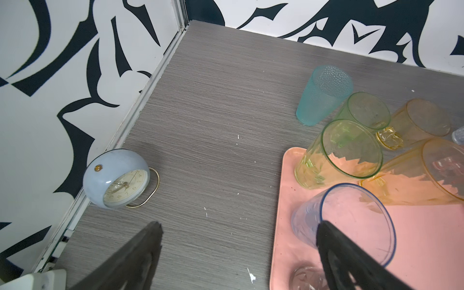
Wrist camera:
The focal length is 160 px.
For the fingers to line up with the salmon-pink tray at (427, 262), the hand should shift 35 centimetres right.
The salmon-pink tray at (427, 262) sits 29 centimetres from the camera.
Seen from the wrist camera, the salmon-pink tray at (427, 262) sits off the gripper axis vertically, at 23 centimetres down.
